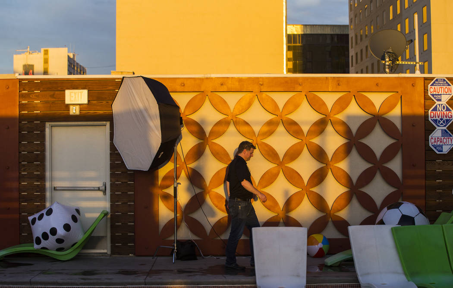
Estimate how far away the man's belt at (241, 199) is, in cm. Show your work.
Edges: (229, 199), (251, 200)
Actual size ≈ 31.6 cm
Size in pixels = √((251 − 229)² + (200 − 199)²) = 22 px
Focal length ≈ 450 px
Depth = focal length × actual size ÷ size in pixels = 450 × 31.6 ÷ 22 = 646.4 cm
